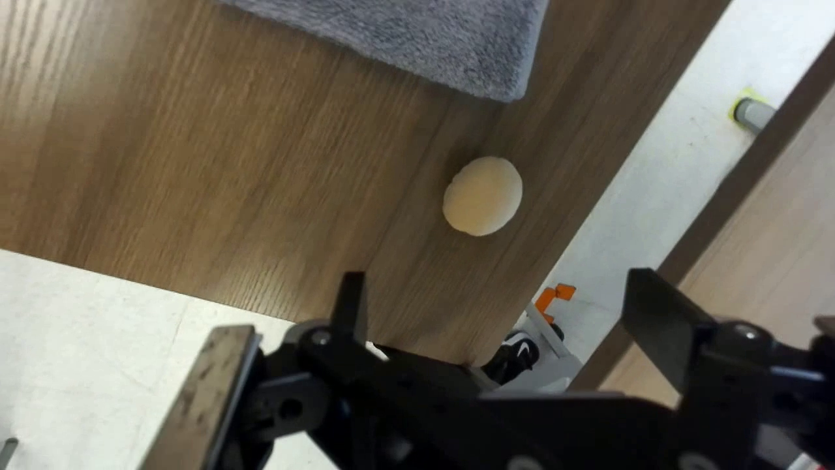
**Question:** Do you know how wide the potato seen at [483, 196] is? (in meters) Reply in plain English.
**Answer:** For the potato seen at [483, 196], the width is 0.057 m.

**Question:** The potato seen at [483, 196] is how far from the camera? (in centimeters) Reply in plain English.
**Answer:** The range from the camera to the potato seen at [483, 196] is 30.3 cm.

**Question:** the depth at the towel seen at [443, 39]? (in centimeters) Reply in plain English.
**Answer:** Measured from the camera, the towel seen at [443, 39] is 26.5 cm away.

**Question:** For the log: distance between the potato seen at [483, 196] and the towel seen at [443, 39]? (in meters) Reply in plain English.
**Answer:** In the real scene, the potato seen at [483, 196] and the towel seen at [443, 39] are separated by 0.096 m, point to point.

